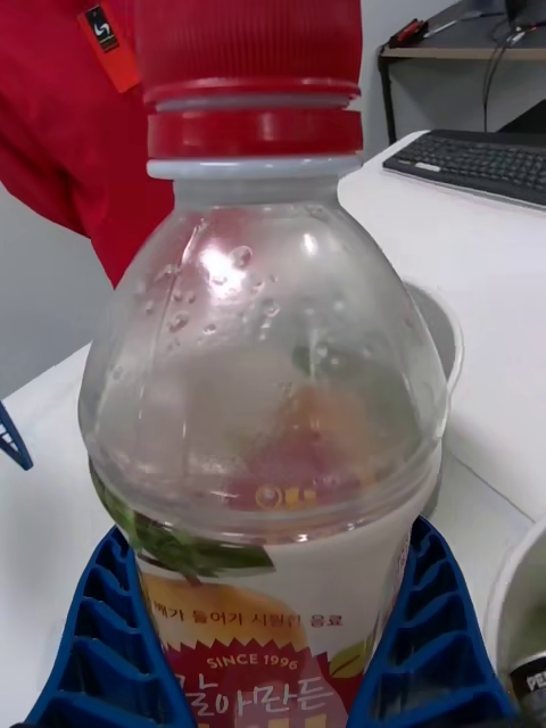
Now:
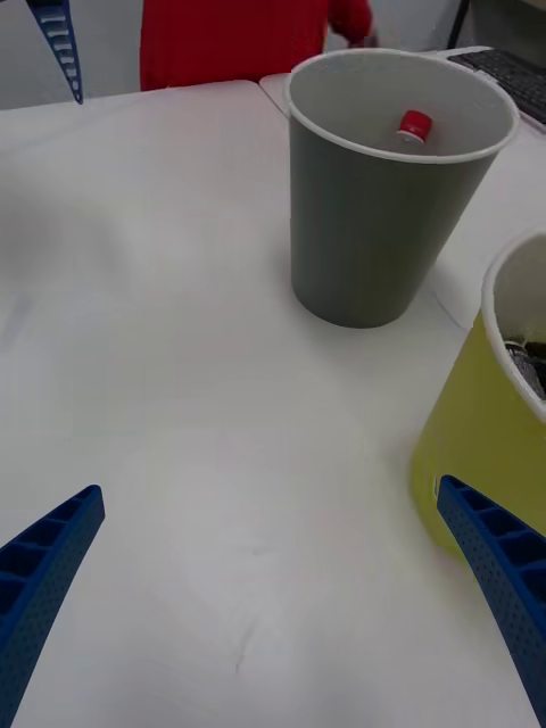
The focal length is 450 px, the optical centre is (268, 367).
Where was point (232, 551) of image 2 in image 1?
out of view
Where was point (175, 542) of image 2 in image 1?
out of view
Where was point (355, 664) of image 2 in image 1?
out of view
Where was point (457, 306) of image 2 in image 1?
[493, 470]
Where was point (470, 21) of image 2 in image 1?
[397, 87]
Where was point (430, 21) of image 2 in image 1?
[361, 105]
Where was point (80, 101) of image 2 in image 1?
[30, 465]
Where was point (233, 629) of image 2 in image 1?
out of view
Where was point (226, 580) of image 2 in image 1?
out of view
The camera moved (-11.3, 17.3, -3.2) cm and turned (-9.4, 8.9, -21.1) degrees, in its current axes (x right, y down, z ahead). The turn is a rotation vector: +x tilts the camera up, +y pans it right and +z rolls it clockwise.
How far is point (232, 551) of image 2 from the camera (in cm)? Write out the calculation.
In image 1: out of view, so can't triangulate
Depth by eye ≈ 37.5 cm
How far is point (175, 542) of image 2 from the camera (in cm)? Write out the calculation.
In image 1: out of view, so can't triangulate
Depth by eye ≈ 37.5 cm
